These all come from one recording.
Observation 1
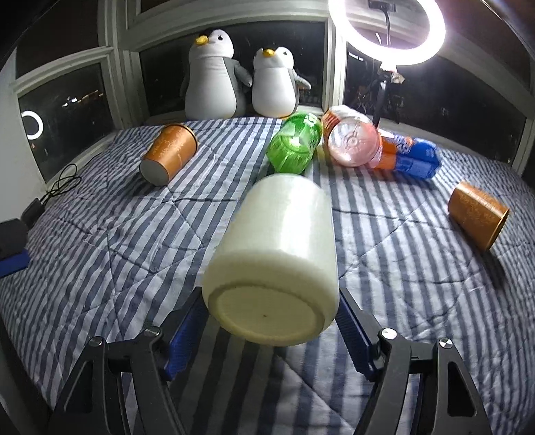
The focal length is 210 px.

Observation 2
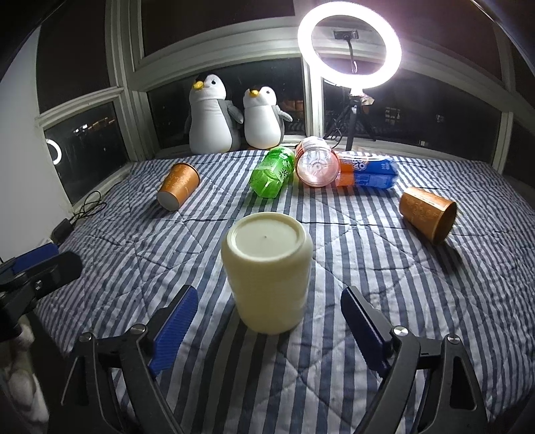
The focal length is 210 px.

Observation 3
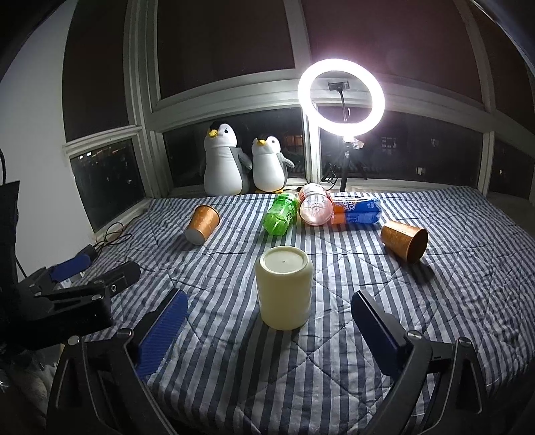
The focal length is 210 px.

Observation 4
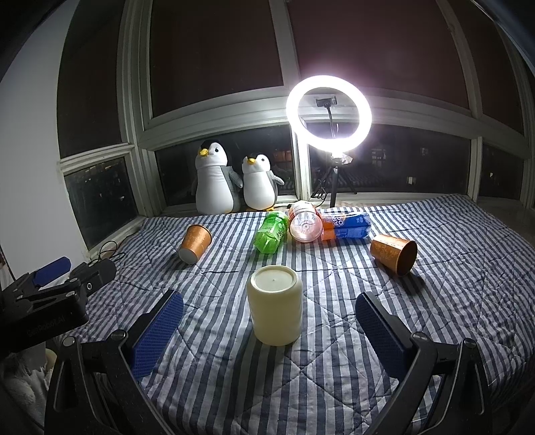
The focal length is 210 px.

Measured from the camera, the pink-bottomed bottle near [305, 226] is fifty-one centimetres away.
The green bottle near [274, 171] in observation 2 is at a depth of thirty-five centimetres.
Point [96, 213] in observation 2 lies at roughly forty-four centimetres from the camera.
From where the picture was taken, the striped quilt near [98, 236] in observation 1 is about twenty-two centimetres away.
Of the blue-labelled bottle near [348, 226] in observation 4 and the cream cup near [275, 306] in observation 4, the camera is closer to the cream cup.
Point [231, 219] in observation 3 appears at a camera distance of fifty-nine centimetres.
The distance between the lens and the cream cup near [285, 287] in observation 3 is twenty-three centimetres.
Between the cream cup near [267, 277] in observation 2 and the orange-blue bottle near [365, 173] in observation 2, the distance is thirty-two centimetres.
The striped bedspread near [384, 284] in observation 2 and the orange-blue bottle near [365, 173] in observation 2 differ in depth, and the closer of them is the striped bedspread.
